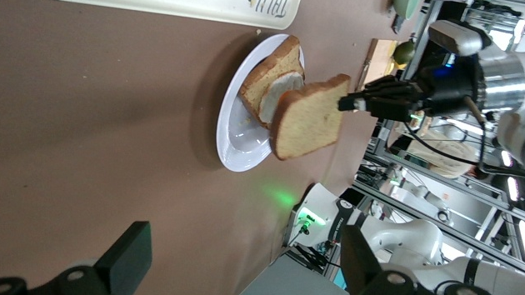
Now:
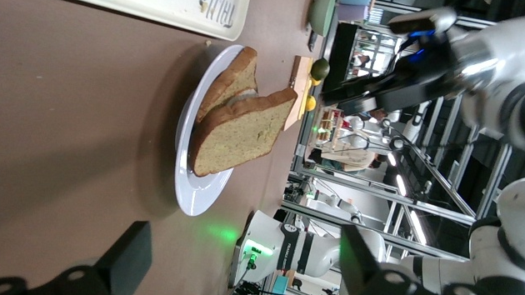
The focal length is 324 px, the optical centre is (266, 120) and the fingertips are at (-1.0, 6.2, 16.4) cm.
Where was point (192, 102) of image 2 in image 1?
[232, 81]
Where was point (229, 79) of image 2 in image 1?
[272, 63]
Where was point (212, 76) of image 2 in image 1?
[254, 60]
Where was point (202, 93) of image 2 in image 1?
[244, 74]
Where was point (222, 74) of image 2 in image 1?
[266, 59]
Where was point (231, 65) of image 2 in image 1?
[275, 51]
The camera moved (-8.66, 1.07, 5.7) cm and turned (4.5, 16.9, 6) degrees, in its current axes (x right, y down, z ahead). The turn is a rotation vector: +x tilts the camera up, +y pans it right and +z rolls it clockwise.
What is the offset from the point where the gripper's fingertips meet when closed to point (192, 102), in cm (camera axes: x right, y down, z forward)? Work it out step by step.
Same point in image 1: (232, 81)
Lens distortion: small
With the camera's turn undone = (232, 81) rotated by (-4.5, -16.9, -6) degrees = (127, 114)
Shift in x = 127 - 192 = -65 px
Pixels from centre = 127 - 266 = -139 px
Depth = (focal length * move right - pixels from centre * move ahead) / shift = (324 * (-8.66) - (-139) * 5.7) / (-65) = (-2805.84 - (-792.3)) / (-65) = -2013.54 / (-65) = 31.0 cm
Right of the camera = (x - centre x) * depth / focal length = (192 - 266) * 31.0 / 324 = -7.1 cm
Down from the camera = (y - centre y) * depth / focal length = (102 - 120) * 31.0 / 324 = -1.7 cm
Offset = (right, down, depth) - fingertips = (-7.1, -1.7, 31.0) - (-1.0, 6.2, 16.4) = (-6.1, -7.9, 14.6) cm
Between the fingers? no
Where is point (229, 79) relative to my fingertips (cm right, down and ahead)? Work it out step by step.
Same point in image 1: (272, 63)
Lens distortion: small
With the camera's turn undone = (272, 63) rotated by (-4.5, -16.9, -6) degrees = (170, 92)
Shift in x = 170 - 229 = -59 px
Pixels from centre = 170 - 266 = -96 px
Depth = (focal length * move right - pixels from centre * move ahead) / shift = (324 * (-8.66) - (-96) * 5.7) / (-59) = (-2805.84 - (-547.2)) / (-59) = -2258.64 / (-59) = 38.3 cm
Right of the camera = (x - centre x) * depth / focal length = (229 - 266) * 38.3 / 324 = -4.4 cm
Down from the camera = (y - centre y) * depth / focal length = (79 - 120) * 38.3 / 324 = -4.8 cm
Offset = (right, down, depth) - fingertips = (-4.4, -4.8, 38.3) - (-1.0, 6.2, 16.4) = (-3.4, -11.0, 21.9) cm
Between the fingers? no
